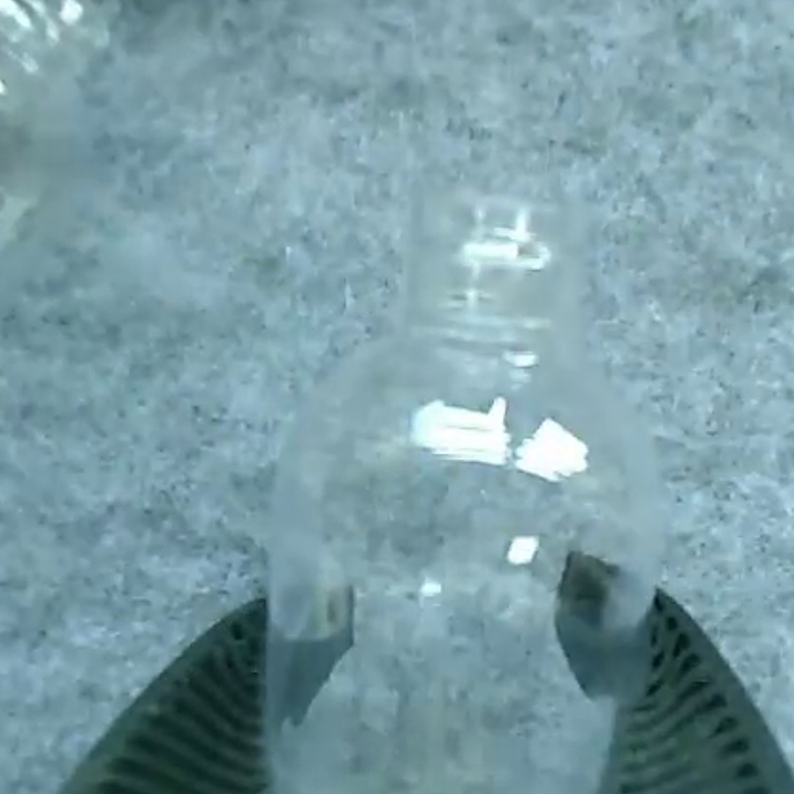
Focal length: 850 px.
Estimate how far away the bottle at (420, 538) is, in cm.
13.9
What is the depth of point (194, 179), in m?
0.145
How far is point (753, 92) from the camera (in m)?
0.161
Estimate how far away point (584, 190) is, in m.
0.154
